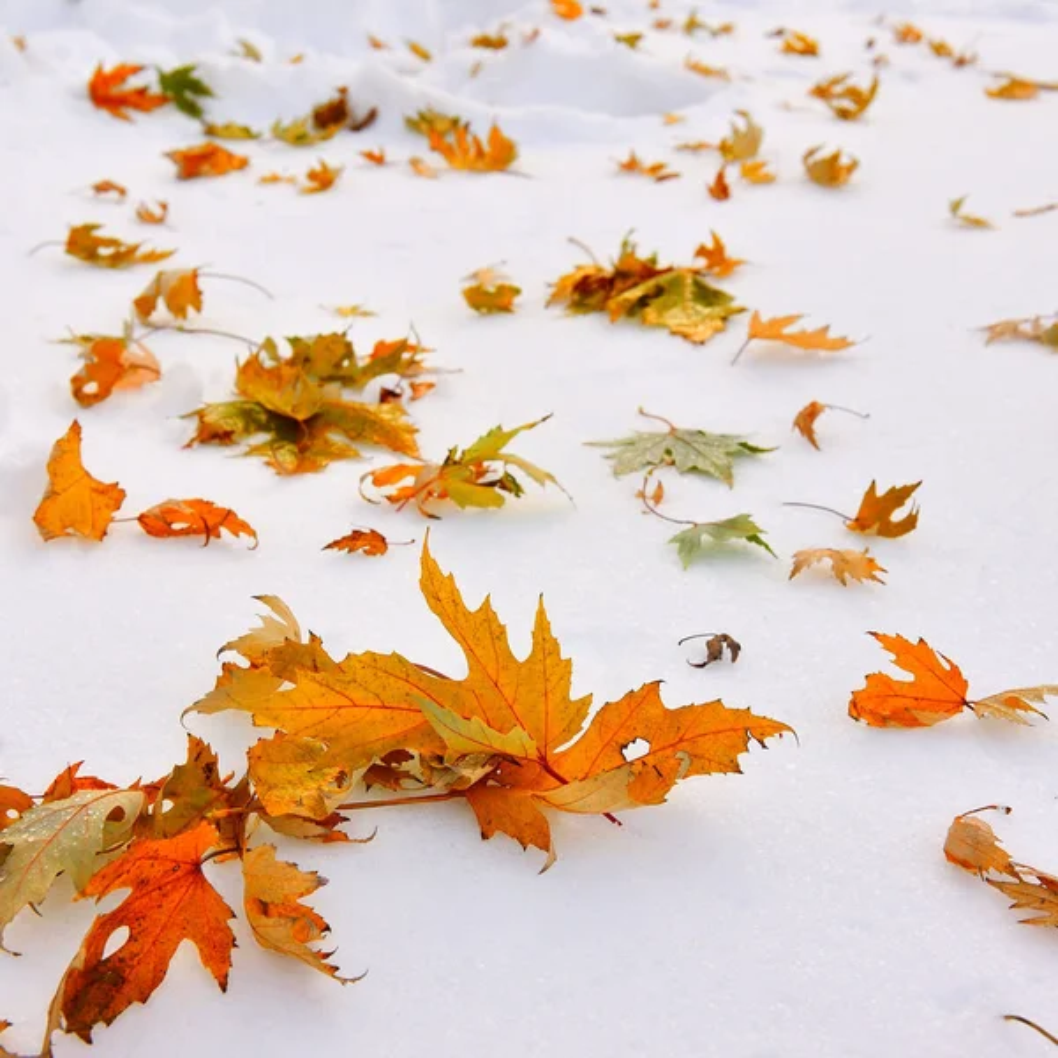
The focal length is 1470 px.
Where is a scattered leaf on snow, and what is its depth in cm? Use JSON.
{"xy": [74, 494], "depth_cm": 77.1}
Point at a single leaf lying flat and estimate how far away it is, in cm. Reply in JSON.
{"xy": [149, 926], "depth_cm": 55.8}
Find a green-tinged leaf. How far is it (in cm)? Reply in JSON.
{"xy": [679, 452], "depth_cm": 86.8}
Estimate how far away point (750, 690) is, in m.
0.680
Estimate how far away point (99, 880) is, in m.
0.566
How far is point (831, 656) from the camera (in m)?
0.701
